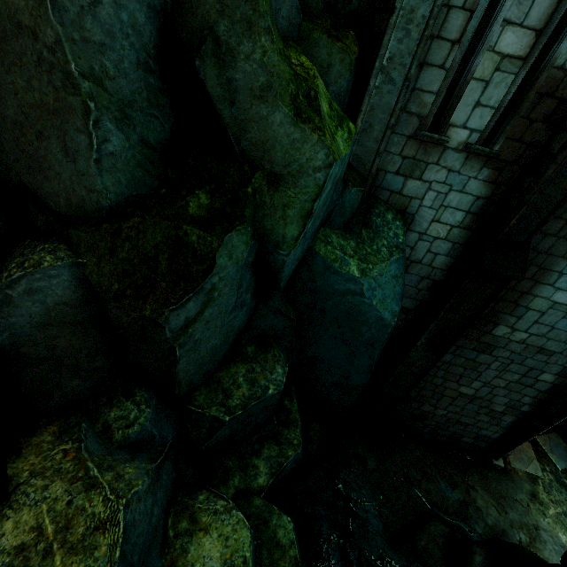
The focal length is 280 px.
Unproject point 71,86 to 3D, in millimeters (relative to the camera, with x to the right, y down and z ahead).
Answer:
(-1532, -1423, 2047)

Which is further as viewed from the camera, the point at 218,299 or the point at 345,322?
the point at 345,322

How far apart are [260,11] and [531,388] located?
406 inches

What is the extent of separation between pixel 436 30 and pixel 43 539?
701 centimetres

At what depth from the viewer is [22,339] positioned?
2.42 metres

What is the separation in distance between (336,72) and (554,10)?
9.55ft

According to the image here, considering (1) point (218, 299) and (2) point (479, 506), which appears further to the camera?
(2) point (479, 506)

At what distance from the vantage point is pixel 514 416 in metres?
8.58

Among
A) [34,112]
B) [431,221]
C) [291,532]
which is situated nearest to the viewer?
[34,112]

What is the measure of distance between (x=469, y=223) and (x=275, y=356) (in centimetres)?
476

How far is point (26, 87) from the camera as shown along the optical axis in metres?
2.05

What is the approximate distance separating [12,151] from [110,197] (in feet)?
2.51

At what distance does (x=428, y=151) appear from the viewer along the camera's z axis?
5148mm

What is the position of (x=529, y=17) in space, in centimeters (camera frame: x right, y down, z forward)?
(334, -362, 386)

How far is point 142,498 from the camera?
7.83 ft

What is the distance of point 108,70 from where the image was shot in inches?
87.2

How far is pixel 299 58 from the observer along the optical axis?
3332 millimetres

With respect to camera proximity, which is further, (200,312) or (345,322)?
(345,322)

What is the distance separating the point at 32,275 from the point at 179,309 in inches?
45.9

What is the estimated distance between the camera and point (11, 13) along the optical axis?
6.14 feet

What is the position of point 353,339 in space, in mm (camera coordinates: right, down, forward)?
(1412, 1128, 5684)

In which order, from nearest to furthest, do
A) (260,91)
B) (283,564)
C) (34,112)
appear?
(34,112) < (260,91) < (283,564)

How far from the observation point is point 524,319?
22.0 ft
